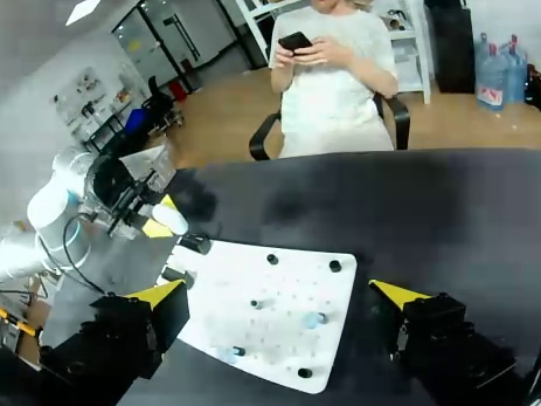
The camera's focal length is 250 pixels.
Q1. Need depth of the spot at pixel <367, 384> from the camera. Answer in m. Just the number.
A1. 0.174

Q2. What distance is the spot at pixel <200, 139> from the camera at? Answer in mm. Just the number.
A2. 2651

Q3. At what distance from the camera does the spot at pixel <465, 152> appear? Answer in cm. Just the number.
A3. 28.0

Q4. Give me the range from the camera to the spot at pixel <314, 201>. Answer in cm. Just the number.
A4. 35.1

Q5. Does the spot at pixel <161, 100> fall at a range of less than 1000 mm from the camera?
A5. No.

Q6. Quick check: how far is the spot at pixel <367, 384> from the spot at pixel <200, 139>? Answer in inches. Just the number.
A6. 109.1

